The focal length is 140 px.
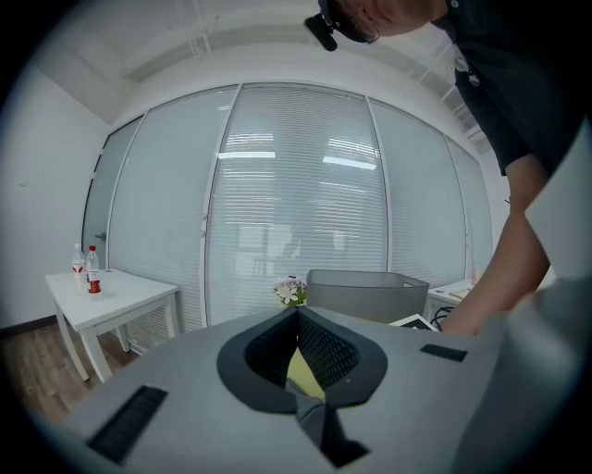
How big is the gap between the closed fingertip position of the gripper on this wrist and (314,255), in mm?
670

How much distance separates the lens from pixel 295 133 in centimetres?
79.8

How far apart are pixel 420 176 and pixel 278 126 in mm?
1138

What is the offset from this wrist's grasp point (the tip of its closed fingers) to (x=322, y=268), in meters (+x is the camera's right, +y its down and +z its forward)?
(0.136, 0.119, 0.662)

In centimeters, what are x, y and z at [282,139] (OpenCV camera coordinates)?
(-9.2, -63.4, 79.0)

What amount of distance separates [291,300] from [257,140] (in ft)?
3.101

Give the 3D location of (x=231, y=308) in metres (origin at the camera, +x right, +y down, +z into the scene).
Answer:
(-0.382, 0.418, 0.726)

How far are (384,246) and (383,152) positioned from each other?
679mm

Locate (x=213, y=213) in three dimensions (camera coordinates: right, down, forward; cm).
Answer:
(-48.7, -14.1, 73.7)

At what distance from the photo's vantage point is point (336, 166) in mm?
803

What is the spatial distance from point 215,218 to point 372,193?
96.5 centimetres

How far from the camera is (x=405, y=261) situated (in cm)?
80.4

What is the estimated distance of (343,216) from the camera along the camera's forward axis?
0.792m

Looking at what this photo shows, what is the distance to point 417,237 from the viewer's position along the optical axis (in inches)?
32.23

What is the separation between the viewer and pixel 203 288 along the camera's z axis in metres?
0.680

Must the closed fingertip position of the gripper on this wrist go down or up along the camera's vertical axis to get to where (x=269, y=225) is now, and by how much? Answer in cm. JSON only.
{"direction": "up", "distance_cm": 12.1}

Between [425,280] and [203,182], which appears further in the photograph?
[425,280]

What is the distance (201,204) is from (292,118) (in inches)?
33.00

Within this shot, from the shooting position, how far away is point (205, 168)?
0.728 meters

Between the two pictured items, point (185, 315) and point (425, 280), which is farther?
point (425, 280)

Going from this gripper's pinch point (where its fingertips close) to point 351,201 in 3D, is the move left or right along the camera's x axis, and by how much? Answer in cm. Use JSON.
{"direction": "right", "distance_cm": 31.8}

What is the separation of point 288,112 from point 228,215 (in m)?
0.839

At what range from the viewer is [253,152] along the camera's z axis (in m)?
0.773

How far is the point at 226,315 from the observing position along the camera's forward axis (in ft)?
2.363
